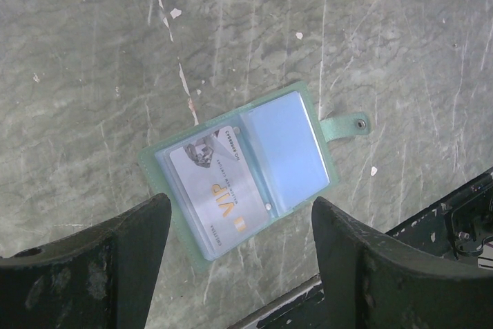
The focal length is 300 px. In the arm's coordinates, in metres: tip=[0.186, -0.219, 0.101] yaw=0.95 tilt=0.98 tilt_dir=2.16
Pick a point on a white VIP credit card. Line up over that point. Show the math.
White VIP credit card: at (209, 163)
Spot straight below the gripper: (194, 189)
Error right in the picture ≈ 0.011 m
Error up in the picture ≈ 0.019 m
Picture right, in the arm's axes = (cos(yaw), sin(yaw)) = (cos(0.95), sin(0.95)) = (0.582, 0.813)
Picture up, in the arm's axes = (-sin(yaw), cos(yaw)) = (-0.813, 0.582)
Move = error right × picture right + error up × picture up = 0.011 × (0.582, 0.813) + 0.019 × (-0.813, 0.582) = (-0.009, 0.020) m
New position = tip + move = (0.186, -0.219) + (-0.009, 0.020) = (0.177, -0.199) m
Distance to move = √((-0.009)² + 0.020²) = 0.022 m
Lined up already (within 0.02 m)? 0.022 ≥ 0.02, so no
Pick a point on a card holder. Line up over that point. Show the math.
Card holder: at (242, 168)
Spot straight below the gripper: (194, 189)
Error right in the picture ≈ 0.039 m
Error up in the picture ≈ 0.016 m
Picture right, in the arm's axes = (cos(yaw), sin(yaw)) = (cos(0.95), sin(0.95)) = (0.582, 0.813)
Picture up, in the arm's axes = (-sin(yaw), cos(yaw)) = (-0.813, 0.582)
Move = error right × picture right + error up × picture up = 0.039 × (0.582, 0.813) + 0.016 × (-0.813, 0.582) = (0.010, 0.041) m
New position = tip + move = (0.186, -0.219) + (0.010, 0.041) = (0.196, -0.178) m
Distance to move = √(0.010² + 0.041²) = 0.042 m
Lined up already (within 0.02 m)? 0.042 ≥ 0.02, so no
